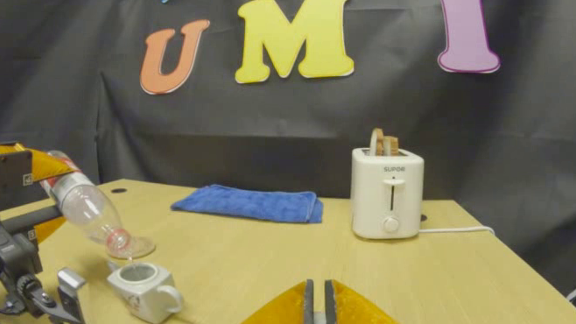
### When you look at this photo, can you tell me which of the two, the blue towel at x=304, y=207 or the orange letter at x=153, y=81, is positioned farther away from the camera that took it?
The orange letter

